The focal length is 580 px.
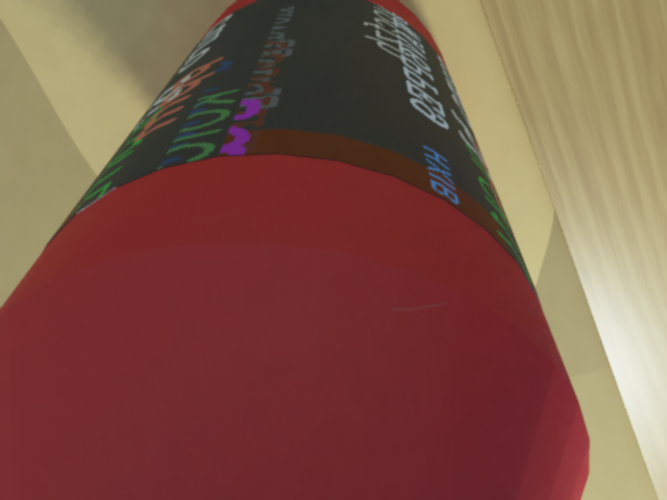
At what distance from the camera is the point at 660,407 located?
17.7cm

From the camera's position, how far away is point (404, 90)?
0.227 ft

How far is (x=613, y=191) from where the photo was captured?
134 millimetres

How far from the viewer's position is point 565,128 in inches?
4.96

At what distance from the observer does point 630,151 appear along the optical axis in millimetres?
129

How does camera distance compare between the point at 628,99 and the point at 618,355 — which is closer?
the point at 628,99

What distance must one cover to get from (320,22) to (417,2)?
0.04 metres

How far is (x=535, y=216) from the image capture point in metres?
0.14

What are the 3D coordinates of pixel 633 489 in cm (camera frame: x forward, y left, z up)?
(20.4, -10.5, -8.3)

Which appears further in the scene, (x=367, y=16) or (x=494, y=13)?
(x=494, y=13)

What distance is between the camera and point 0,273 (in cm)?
15.6

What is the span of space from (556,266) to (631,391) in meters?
0.06

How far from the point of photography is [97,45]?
0.393 ft

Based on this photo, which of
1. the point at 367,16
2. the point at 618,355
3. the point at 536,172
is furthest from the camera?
the point at 618,355

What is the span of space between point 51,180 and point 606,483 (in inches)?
7.84

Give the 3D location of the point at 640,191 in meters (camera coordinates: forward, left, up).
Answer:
(0.134, -0.071, 0.014)

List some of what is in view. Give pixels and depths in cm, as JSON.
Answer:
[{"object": "bottle", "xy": [290, 291], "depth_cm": 3.7}]
